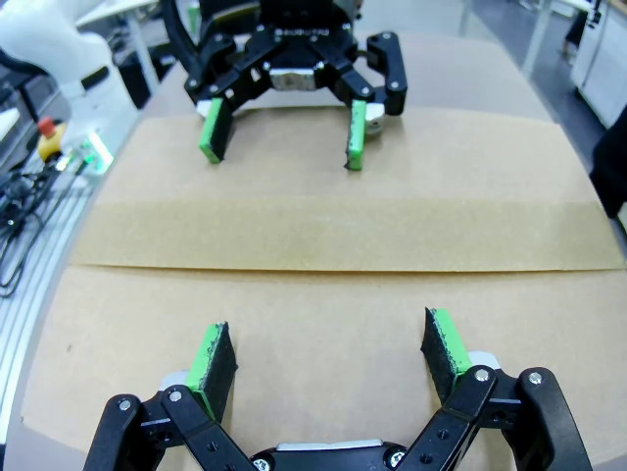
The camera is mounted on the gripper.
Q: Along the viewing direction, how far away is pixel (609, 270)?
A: roughly 15.1 cm
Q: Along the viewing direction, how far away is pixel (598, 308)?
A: roughly 13.9 cm
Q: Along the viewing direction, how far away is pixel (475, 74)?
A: roughly 47.7 cm
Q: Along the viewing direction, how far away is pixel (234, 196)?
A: roughly 20.7 cm
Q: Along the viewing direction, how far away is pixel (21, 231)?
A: roughly 53.6 cm
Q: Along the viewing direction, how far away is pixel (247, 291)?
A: roughly 17.1 cm
